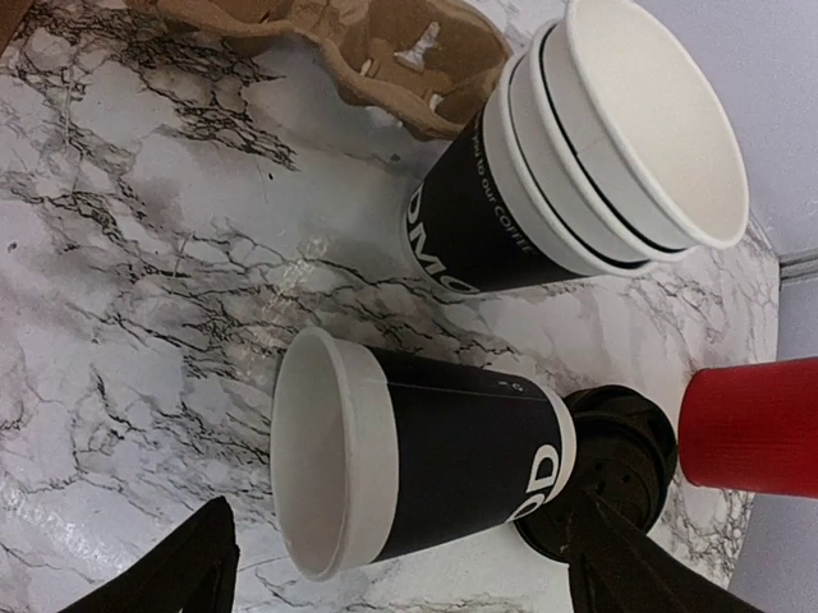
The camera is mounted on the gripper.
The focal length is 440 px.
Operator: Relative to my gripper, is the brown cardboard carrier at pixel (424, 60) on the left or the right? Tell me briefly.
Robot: Right.
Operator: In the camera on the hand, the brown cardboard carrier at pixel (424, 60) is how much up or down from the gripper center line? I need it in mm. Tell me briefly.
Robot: Should be 115 mm up.
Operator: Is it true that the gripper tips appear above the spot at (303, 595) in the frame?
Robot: Yes.
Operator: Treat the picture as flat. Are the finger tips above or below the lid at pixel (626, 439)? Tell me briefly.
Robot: In the picture, the finger tips are below the lid at pixel (626, 439).
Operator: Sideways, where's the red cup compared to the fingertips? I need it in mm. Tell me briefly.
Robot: It's 253 mm to the right.
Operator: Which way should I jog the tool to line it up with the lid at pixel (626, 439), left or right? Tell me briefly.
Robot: Right, no doubt.
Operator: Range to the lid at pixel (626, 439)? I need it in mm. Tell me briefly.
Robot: The lid at pixel (626, 439) sits about 208 mm away.
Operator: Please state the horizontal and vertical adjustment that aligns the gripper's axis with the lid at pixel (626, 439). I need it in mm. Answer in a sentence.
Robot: Move the gripper 122 mm to the right and 70 mm down.
